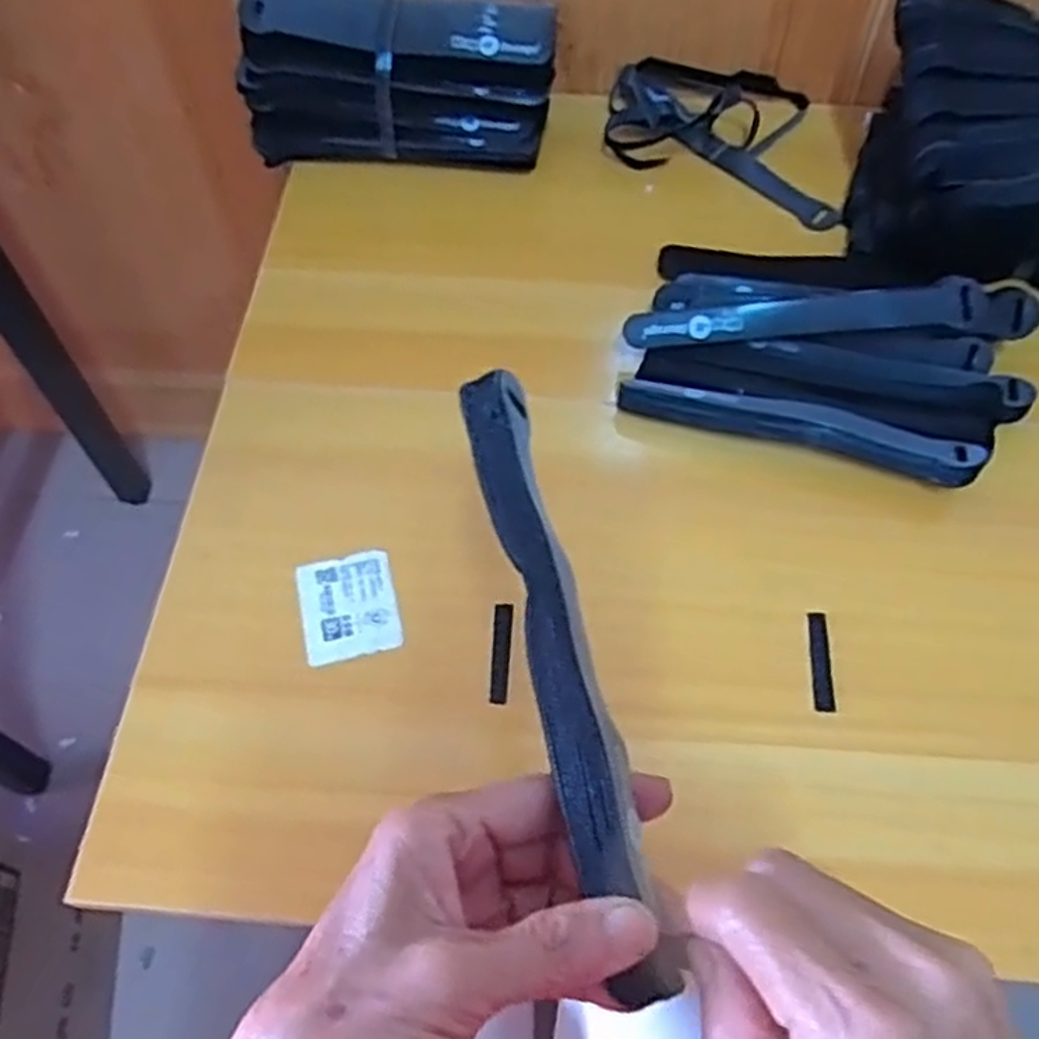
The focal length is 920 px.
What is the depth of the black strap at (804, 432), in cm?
52.4
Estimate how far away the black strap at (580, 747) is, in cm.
28.3
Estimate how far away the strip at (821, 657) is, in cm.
46.7
